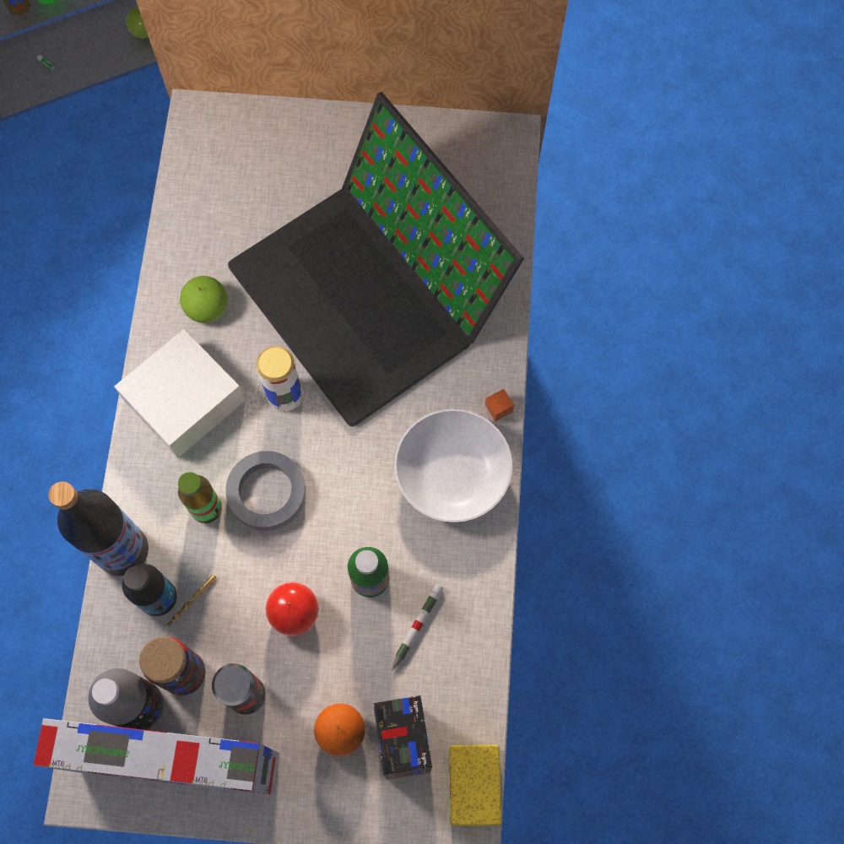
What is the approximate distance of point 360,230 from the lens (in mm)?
1828

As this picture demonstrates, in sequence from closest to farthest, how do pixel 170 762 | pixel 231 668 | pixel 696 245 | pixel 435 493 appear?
pixel 170 762, pixel 231 668, pixel 435 493, pixel 696 245

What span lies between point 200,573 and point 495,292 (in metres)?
0.579

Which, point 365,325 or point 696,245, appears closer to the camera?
point 365,325

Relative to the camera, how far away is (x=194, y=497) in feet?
5.202

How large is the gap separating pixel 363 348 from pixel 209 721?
580 millimetres

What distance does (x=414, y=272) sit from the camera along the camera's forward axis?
179.9 cm

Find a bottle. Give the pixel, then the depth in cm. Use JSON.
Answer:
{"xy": [148, 589], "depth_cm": 154.3}

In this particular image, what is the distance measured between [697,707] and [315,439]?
116.7cm

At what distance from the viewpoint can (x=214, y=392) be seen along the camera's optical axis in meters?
1.688

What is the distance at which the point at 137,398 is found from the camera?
5.528ft

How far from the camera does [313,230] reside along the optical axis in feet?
5.998

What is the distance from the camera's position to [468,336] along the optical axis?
176.2 cm

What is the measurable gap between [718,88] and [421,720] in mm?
2051

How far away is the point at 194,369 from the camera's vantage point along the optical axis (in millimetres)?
1700

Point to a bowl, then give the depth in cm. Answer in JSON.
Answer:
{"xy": [453, 465], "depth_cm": 171.4}

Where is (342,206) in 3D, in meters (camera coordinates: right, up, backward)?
(-0.125, 0.339, -1.843)

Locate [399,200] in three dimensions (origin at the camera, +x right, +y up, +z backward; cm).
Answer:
(-3.3, 33.1, -175.4)

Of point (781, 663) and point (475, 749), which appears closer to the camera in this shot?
point (475, 749)
